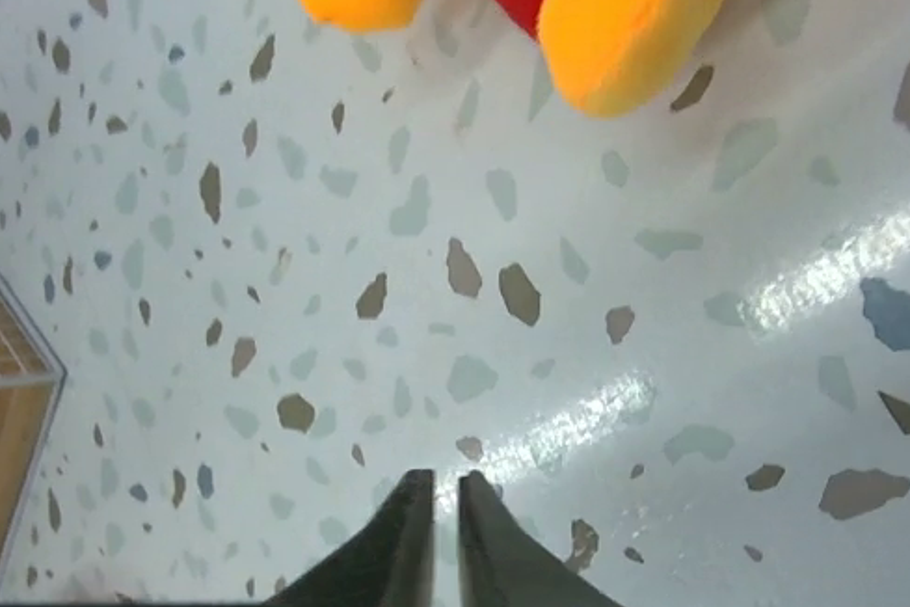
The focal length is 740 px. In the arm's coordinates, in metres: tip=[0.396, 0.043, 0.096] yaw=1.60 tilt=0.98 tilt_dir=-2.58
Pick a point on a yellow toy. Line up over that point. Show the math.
Yellow toy: at (618, 12)
Spot straight below the gripper: (616, 439)
Error right in the image ≈ 0.027 m
Error up in the image ≈ 0.094 m
Image right, in the arm's axes = (cos(yaw), sin(yaw)) = (cos(1.60), sin(1.60)) = (-0.029, 1.000)
Image up, in the arm's axes = (-sin(yaw), cos(yaw)) = (-1.000, -0.029)
Move = error right × image right + error up × image up = 0.027 × (-0.029, 1.000) + 0.094 × (-1.000, -0.029) = (-0.095, 0.024) m
New position = tip + move = (0.396, 0.043) + (-0.095, 0.024) = (0.301, 0.067) m
Distance to move = √((-0.095)² + 0.024²) = 0.098 m
Lined up before moving (within 0.02 m)? 0.098 ≥ 0.02, so no
